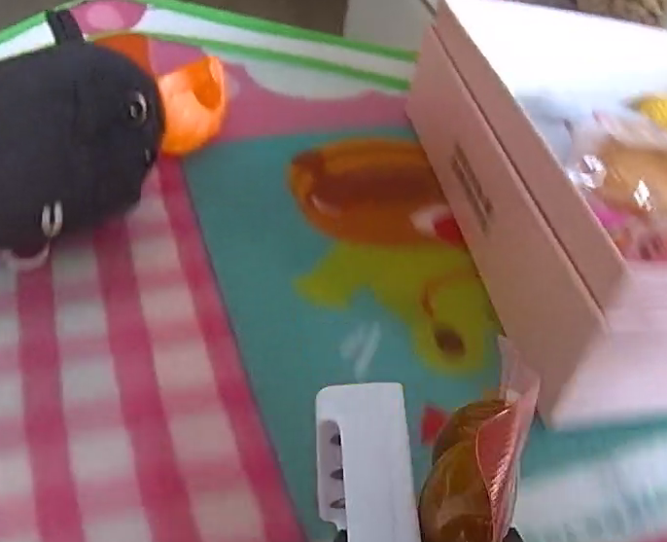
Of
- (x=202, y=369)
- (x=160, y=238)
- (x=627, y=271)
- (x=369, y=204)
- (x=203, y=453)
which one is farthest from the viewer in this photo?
(x=369, y=204)

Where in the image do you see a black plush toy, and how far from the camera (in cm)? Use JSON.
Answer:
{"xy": [43, 159], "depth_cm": 22.5}

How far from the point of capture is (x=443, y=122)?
0.31 meters

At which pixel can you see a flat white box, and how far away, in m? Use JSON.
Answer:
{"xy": [378, 509], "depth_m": 0.121}

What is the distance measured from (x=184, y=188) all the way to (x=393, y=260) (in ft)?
0.30

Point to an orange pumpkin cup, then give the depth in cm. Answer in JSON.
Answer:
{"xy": [193, 105], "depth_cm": 29.7}

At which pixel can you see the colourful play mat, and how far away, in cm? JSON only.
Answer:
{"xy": [33, 363], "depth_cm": 22.0}

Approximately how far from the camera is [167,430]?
209 mm

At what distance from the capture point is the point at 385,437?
0.13 metres

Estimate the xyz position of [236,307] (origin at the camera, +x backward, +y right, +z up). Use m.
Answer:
(-0.250, -0.033, -0.012)

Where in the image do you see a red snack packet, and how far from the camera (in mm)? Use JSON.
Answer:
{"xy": [471, 509], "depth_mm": 122}

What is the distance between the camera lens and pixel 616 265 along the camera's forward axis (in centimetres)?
18.7

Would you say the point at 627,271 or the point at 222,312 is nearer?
the point at 627,271

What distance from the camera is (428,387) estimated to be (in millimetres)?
232

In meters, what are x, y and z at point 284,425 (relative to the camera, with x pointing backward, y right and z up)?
(-0.215, -0.015, -0.046)

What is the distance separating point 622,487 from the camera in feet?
0.69

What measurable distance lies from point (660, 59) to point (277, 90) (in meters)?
0.20

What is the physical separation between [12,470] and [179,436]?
0.169 ft

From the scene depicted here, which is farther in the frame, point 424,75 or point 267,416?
point 424,75

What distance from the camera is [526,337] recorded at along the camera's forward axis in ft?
0.78

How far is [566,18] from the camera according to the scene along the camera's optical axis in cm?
33.1

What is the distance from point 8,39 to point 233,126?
0.17m
